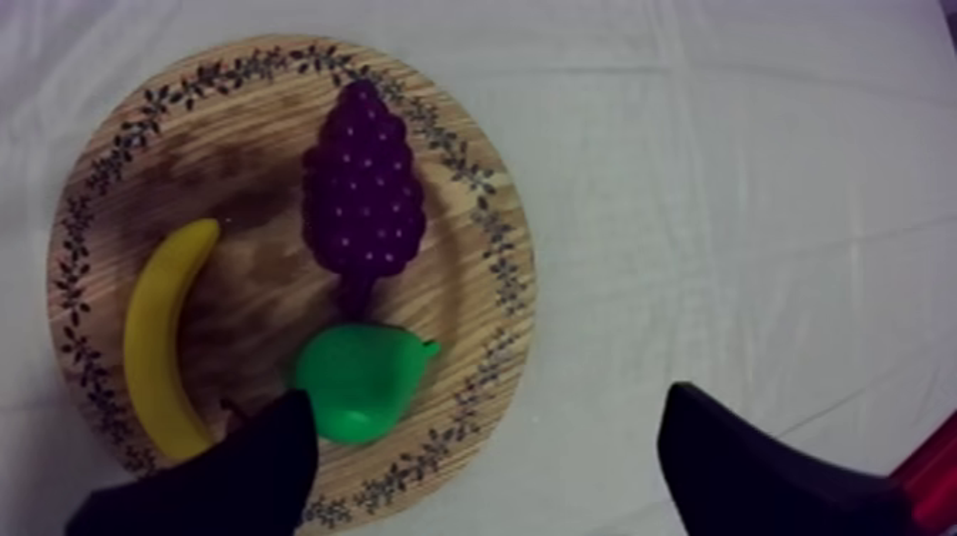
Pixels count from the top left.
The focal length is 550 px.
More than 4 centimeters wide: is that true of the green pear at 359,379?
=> yes
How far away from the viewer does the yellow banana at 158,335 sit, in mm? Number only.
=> 279
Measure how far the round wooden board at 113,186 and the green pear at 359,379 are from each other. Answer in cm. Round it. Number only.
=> 20
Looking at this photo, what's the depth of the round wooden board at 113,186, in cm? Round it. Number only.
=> 29
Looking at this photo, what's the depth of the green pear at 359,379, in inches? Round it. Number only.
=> 12
